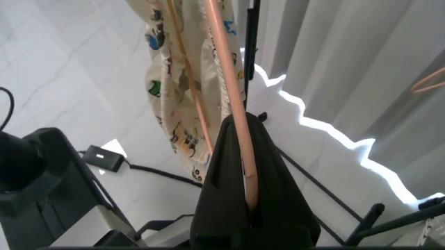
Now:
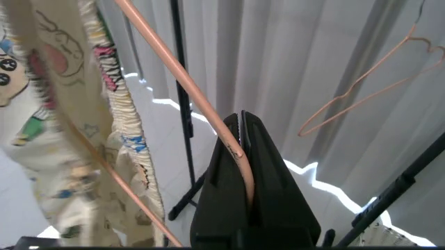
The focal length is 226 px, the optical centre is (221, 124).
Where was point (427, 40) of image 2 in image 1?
out of view
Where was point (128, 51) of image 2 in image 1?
out of view
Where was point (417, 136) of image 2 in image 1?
out of view
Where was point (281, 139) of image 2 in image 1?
[341, 107]
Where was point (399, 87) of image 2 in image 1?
out of view
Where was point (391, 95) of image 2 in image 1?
out of view
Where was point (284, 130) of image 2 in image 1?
[346, 98]
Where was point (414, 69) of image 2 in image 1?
out of view
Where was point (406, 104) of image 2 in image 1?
out of view
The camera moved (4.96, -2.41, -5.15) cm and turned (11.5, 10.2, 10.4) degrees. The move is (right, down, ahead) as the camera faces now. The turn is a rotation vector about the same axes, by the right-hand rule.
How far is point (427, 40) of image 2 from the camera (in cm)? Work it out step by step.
In image 1: out of view, so can't triangulate
Depth ~ 65.9 cm
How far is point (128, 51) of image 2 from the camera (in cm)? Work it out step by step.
In image 1: out of view, so can't triangulate
Depth ~ 183.2 cm
